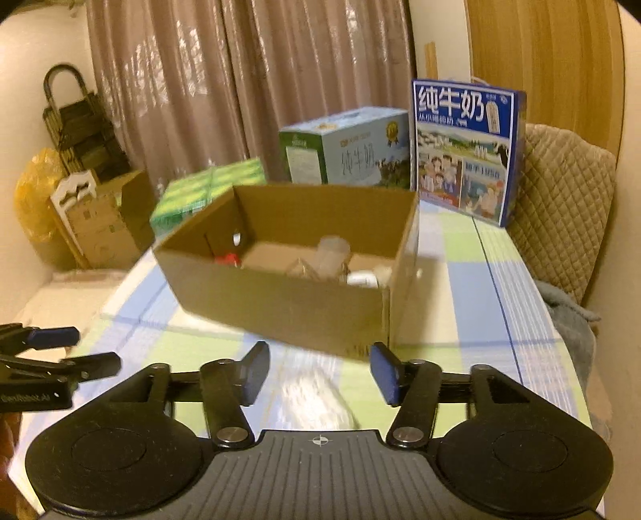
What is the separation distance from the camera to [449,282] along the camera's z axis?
435 mm

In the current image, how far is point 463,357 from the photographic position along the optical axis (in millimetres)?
330

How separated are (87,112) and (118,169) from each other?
48.4cm

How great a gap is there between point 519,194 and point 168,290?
78.0cm

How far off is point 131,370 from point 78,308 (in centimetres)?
95.5

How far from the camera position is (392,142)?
0.583m

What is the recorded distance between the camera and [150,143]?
4.945 ft

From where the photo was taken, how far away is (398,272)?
292mm

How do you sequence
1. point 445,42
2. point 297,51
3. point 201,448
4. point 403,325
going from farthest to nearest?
point 297,51 > point 445,42 > point 403,325 > point 201,448

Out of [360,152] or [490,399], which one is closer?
[490,399]

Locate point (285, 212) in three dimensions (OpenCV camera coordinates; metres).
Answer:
(-0.060, -0.114, 0.516)

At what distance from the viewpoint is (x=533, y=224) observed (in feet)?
1.954

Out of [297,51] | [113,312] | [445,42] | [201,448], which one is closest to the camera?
[201,448]

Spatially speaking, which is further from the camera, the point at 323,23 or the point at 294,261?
the point at 323,23

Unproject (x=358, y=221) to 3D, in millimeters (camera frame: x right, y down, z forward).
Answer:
(62, -90, 469)

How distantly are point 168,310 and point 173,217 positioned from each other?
20.8 cm

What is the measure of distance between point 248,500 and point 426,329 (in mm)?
372

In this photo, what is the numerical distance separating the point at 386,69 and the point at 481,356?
1394mm

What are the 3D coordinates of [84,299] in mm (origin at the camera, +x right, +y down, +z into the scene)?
(-1030, 99, 1010)

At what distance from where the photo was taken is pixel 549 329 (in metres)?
0.328

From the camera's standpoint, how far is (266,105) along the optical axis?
4.323 ft

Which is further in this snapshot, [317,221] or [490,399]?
[317,221]

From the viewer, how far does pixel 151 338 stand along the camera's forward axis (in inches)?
16.66
